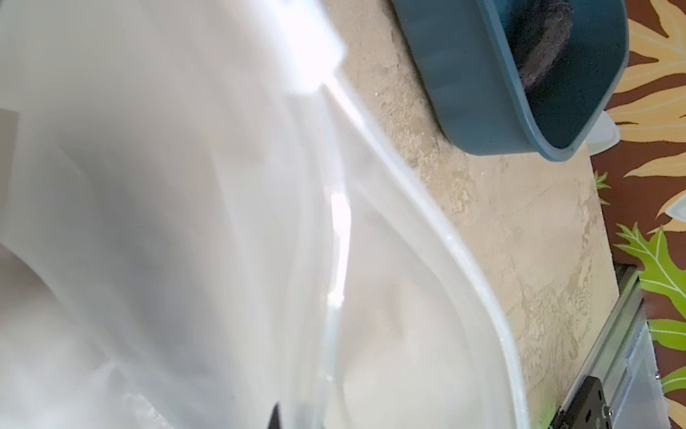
What's the distance to point column 142, row 419 from the camera position?
1: 3 inches 2: 2 inches 3: 7 inches 4: 13 inches
=> 3
Does point column 622, row 328 fall at a range of less than 10 inches from the camera?
1: Yes 2: No
=> 2
Which object has the greater depth, point column 633, row 396 or point column 546, row 278?
1: point column 633, row 396 2: point column 546, row 278
=> 1
Length of the straight line joining point column 89, row 420 and point column 633, row 396?
1: 95 inches 2: 25 inches 3: 48 inches 4: 13 inches
=> 2
Given 9 inches, is point column 625, row 312 nearer the camera than that?
1: Yes 2: No
=> 2
Farther one, point column 89, row 420 or point column 330, row 413?
1: point column 89, row 420 2: point column 330, row 413
=> 2
